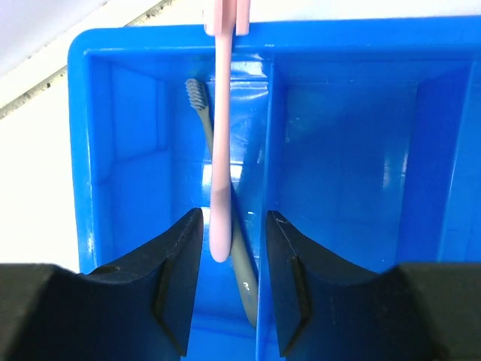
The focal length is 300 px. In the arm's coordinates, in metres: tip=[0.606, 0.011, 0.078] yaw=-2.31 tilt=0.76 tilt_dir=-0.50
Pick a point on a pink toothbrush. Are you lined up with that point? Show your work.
Pink toothbrush: at (221, 13)
Where the gripper would land if it went straight down: (253, 195)
Offset right in the image ≈ 0.003 m
Offset up in the image ≈ 0.083 m
Image right, in the arm's axes = (cos(yaw), sin(yaw)) = (cos(-2.31), sin(-2.31)) = (-0.674, -0.739)
Image up, in the arm's axes = (-sin(yaw), cos(yaw)) = (0.739, -0.674)
Move = offset right * image right + offset up * image up = 0.003 * (-0.674, -0.739) + 0.083 * (0.739, -0.674) = (0.059, -0.058) m
Goal = tip + move = (0.606, 0.011) + (0.059, -0.058) = (0.665, -0.047) m
Length of the move = sqrt(0.059^2 + (-0.058)^2) = 0.083 m
Lined up (within 0.02 m)? 0.083 >= 0.02, so no
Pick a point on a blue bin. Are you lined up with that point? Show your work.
Blue bin: at (356, 120)
Where the gripper would land if it went straight down: (253, 195)
Offset right in the image ≈ 0.065 m
Offset up in the image ≈ 0.051 m
Image right, in the arm's axes = (cos(yaw), sin(yaw)) = (cos(-2.31), sin(-2.31)) = (-0.674, -0.739)
Image up, in the arm's axes = (-sin(yaw), cos(yaw)) = (0.739, -0.674)
Move = offset right * image right + offset up * image up = 0.065 * (-0.674, -0.739) + 0.051 * (0.739, -0.674) = (-0.006, -0.082) m
Goal = tip + move = (0.606, 0.011) + (-0.006, -0.082) = (0.600, -0.071) m
Length of the move = sqrt((-0.006)^2 + (-0.082)^2) = 0.082 m
Lined up (within 0.02 m)? 0.082 >= 0.02, so no
